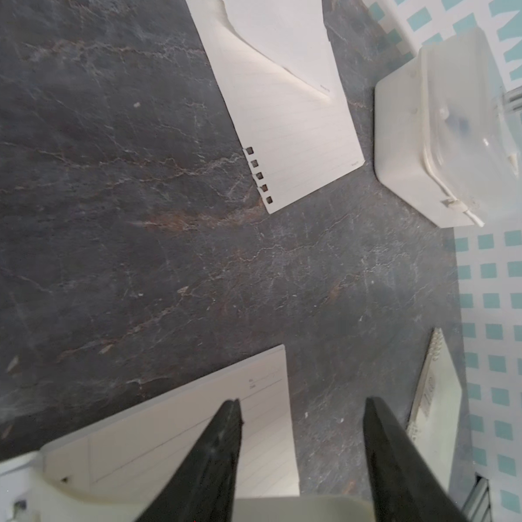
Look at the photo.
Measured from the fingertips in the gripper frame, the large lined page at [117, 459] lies 9 centimeters left, 6 centimeters down and 2 centimeters forward.
